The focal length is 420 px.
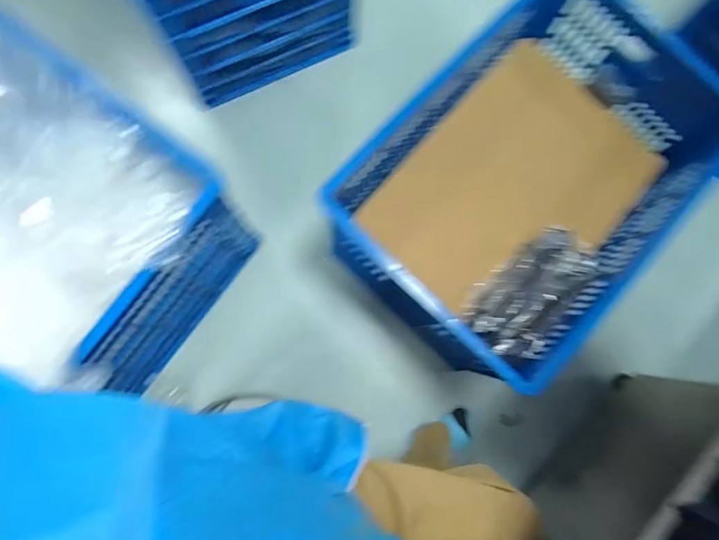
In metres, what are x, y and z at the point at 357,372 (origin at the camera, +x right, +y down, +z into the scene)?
(-0.003, 0.280, 1.109)

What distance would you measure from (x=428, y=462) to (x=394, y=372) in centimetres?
35.7

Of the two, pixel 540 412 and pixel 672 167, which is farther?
pixel 540 412

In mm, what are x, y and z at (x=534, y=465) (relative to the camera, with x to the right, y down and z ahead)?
(428, 478, 969)

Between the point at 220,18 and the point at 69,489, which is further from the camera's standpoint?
the point at 220,18

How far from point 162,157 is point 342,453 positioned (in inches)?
24.02

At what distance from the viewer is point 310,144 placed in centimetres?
146.9

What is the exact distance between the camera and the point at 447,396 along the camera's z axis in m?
1.026

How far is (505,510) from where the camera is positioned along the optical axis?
0.453 m

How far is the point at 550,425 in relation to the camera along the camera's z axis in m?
0.956

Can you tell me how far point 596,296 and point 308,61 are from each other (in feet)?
3.079

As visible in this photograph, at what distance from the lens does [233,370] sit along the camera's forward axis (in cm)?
107.3

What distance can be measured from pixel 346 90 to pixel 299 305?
0.749m

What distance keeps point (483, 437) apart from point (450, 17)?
116.5cm

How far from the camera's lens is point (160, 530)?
0.163 metres

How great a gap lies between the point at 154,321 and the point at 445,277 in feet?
1.892

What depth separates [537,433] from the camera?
97.3 centimetres

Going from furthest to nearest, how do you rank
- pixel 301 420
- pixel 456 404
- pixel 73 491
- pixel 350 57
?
pixel 350 57, pixel 456 404, pixel 301 420, pixel 73 491

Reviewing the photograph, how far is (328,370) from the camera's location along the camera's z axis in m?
1.117

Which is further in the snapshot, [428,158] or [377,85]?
[377,85]

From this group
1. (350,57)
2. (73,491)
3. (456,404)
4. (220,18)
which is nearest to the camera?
(73,491)

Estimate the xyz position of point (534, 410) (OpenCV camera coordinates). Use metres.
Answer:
(0.429, 0.346, 0.981)

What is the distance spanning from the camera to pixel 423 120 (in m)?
0.792
